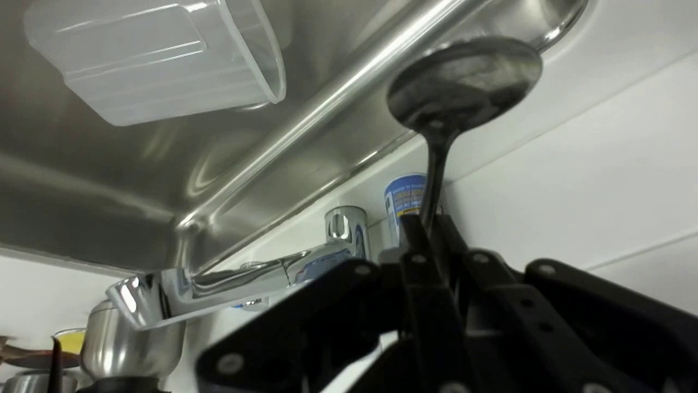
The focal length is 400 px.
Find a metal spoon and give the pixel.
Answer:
(463, 82)

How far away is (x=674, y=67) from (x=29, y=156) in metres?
0.77

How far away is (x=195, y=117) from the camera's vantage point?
0.54 m

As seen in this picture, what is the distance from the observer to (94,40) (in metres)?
0.36

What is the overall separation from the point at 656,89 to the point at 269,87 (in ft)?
1.22

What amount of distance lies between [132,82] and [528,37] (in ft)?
1.26

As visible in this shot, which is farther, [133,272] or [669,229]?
[133,272]

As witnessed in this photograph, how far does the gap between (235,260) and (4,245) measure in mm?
309

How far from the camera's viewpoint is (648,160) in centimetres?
36.0

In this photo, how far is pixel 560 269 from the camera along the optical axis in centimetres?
11.9

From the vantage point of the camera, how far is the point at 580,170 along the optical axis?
0.40 metres

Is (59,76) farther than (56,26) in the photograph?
Yes

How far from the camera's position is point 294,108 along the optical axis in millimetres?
547

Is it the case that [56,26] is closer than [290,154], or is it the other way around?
[56,26]

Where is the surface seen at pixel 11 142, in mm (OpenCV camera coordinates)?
(-454, -74, 533)

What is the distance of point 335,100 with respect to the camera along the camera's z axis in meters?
0.52

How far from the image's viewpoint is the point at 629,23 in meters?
0.33

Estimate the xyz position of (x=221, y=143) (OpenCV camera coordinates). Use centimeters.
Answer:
(-19.4, -8.0, 59.1)
